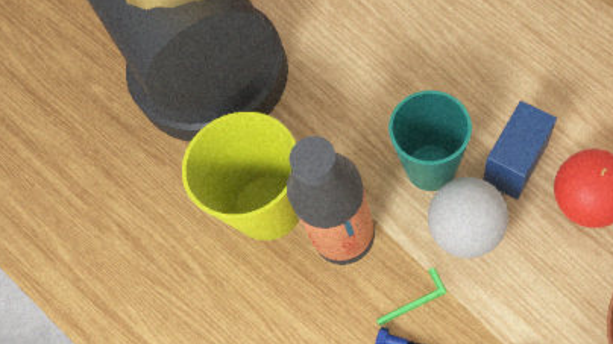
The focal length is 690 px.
<question>please estimate depth for the surface at x=414, y=144
Round it.</question>
<answer>61 cm</answer>
<question>does the ball at x=468, y=217 sit further than 30 cm away from the lens</question>
<answer>Yes</answer>
<question>Looking at this photo, what's the depth of the surface at x=346, y=147? Round it.</question>
<answer>64 cm</answer>
<question>How far away does the surface at x=550, y=222 sit from the point where this was shot? Round it.</question>
<answer>58 cm</answer>
